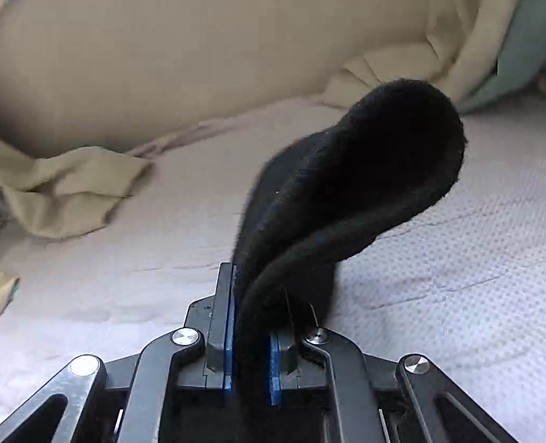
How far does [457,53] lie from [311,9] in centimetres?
24.0

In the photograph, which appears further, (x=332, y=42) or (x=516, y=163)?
(x=332, y=42)

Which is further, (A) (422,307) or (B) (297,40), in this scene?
(B) (297,40)

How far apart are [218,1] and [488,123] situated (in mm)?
441

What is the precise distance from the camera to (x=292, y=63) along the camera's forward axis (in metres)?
0.513

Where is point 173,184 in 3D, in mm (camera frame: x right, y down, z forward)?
(-160, -58, 510)

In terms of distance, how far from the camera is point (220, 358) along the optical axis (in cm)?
7.5

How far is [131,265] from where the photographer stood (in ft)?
1.345

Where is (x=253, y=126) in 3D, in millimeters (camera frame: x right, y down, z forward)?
(-32, -162, 545)

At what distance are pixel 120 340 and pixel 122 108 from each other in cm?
47.1

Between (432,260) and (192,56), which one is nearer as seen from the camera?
(432,260)

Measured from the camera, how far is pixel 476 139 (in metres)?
0.320

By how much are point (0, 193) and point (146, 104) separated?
0.422 m

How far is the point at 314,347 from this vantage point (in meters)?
0.080

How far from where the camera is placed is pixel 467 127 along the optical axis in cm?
33.8

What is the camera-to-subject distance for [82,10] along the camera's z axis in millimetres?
436

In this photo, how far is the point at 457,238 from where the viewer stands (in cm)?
25.7

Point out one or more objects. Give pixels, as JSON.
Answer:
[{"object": "black hood", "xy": [356, 189]}]
